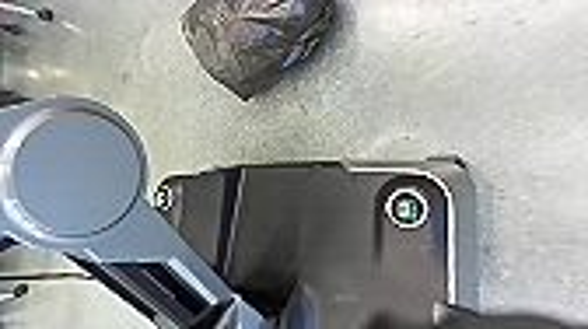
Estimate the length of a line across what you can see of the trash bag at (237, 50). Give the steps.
Physical size: about 27.6 cm
Endpoints: (194, 50), (309, 50)
Apparent size = 309 - 194 = 115 px
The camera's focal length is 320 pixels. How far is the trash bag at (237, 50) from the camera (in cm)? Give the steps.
Depth = focal length * physical size / apparent size = 320 * 27.6 / 115 = 76.8 cm
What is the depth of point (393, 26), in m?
0.727
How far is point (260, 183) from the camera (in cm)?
64.8
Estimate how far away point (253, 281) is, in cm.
59.2
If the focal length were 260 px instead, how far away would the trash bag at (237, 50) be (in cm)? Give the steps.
Depth = focal length * physical size / apparent size = 260 * 27.6 / 115 = 62.4 cm
